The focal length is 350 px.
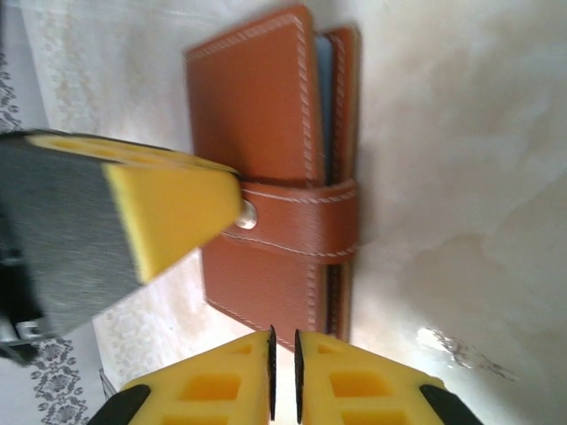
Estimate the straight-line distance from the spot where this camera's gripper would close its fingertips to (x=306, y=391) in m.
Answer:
0.031

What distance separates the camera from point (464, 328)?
0.277ft

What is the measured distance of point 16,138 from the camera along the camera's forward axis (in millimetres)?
101

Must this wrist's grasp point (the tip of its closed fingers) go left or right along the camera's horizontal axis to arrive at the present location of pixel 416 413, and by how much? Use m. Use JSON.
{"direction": "right", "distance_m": 0.021}

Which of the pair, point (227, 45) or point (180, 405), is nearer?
point (180, 405)

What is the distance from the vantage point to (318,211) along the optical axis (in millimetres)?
95

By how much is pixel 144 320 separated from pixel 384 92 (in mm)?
315

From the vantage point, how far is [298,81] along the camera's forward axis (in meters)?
0.091

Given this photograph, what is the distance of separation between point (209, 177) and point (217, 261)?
0.167 ft

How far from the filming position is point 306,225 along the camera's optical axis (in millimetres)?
98

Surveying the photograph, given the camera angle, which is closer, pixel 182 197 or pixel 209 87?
pixel 182 197

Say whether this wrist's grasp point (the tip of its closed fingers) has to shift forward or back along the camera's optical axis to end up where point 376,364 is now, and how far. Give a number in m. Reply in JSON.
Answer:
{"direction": "back", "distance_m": 0.022}

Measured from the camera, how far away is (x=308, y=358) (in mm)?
74

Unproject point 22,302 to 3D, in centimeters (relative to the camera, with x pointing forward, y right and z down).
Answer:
(11.0, -8.3, 2.7)

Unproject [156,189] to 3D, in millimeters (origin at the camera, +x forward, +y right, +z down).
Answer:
(96, -35, -8)

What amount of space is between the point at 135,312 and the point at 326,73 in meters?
0.332

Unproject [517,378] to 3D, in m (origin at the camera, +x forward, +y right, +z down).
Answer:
(0.077, 0.052, 0.036)

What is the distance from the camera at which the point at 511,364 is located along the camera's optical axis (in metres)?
0.077

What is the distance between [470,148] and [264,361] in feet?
0.210

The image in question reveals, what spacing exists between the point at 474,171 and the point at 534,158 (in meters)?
0.011

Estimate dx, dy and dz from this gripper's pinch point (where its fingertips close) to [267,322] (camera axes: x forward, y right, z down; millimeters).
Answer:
(34, -6, 4)

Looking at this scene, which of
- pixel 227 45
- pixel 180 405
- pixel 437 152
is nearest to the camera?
pixel 180 405

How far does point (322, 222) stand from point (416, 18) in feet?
0.176

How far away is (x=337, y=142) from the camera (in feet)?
0.324

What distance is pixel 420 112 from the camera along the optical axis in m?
0.083

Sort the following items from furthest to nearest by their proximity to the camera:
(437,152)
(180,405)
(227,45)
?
(227,45), (437,152), (180,405)
